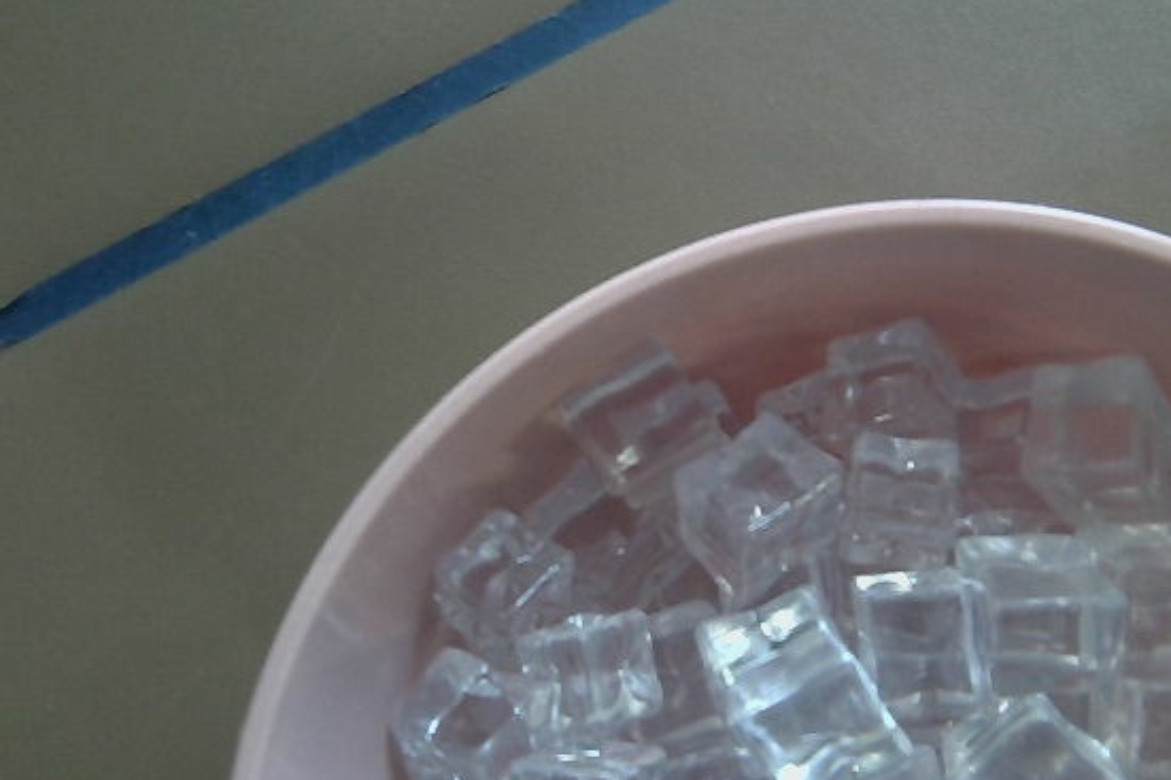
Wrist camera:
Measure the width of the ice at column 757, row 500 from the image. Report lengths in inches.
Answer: ~1.2 in
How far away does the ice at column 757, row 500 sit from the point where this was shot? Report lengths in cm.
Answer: ~17.9 cm
